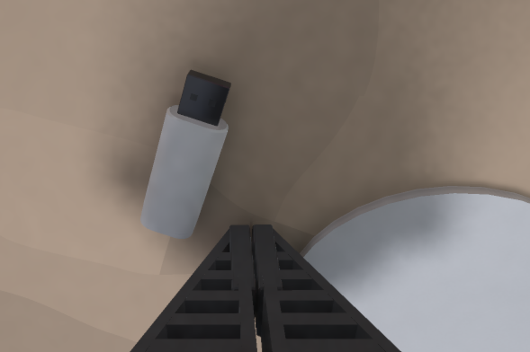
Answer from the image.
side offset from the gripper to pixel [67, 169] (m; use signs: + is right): -0.061
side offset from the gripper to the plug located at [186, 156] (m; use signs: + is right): -0.020
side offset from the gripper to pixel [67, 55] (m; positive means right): -0.055
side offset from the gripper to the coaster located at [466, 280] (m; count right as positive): 0.068
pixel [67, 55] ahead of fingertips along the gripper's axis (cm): 1.2
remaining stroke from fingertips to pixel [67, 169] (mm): 12
